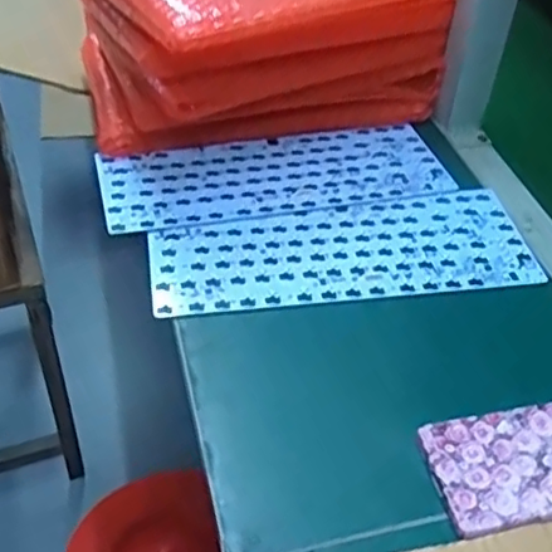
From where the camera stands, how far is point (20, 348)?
4.795ft

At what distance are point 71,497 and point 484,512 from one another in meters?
0.957

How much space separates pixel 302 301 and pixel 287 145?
20.4cm

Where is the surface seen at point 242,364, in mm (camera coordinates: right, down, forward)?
(-23, 61, 518)

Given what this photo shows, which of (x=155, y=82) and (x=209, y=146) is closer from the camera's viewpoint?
(x=155, y=82)

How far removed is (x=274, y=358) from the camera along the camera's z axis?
528 mm

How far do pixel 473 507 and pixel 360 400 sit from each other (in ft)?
0.394

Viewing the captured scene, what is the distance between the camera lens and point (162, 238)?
60.3cm

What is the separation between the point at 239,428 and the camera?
0.481m

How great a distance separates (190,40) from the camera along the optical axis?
1.842ft

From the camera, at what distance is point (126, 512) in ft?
3.457

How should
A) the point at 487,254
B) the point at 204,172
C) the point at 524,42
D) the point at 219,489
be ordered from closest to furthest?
the point at 219,489, the point at 487,254, the point at 204,172, the point at 524,42

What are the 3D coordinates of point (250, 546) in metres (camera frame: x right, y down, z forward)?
(-0.014, 0.152, 0.421)

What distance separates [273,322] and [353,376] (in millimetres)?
71

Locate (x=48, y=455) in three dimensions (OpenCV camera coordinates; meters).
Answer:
(-0.361, 0.286, 1.196)

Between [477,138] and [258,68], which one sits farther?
[477,138]

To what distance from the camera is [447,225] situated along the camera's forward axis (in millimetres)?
633

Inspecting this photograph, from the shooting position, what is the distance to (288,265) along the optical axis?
23.21 inches

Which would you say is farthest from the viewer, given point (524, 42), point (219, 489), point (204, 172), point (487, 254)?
point (524, 42)

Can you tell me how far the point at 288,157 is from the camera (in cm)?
69.3

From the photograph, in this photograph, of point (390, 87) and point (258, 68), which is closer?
point (258, 68)

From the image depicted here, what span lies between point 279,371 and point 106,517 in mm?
642

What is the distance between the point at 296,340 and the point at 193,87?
228 mm
